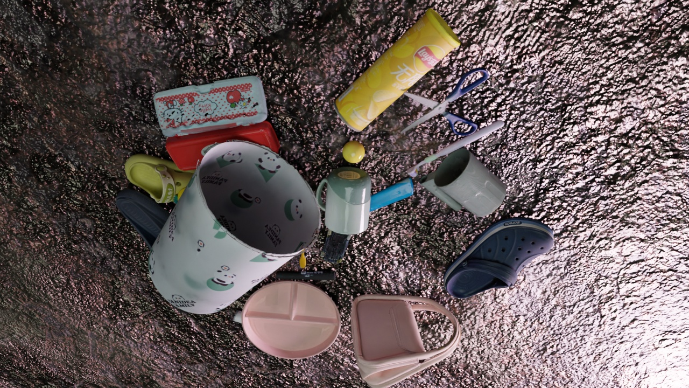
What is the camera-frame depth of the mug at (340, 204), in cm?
92.5
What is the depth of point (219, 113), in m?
0.845
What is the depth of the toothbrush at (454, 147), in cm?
87.2
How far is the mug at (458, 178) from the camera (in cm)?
90.2
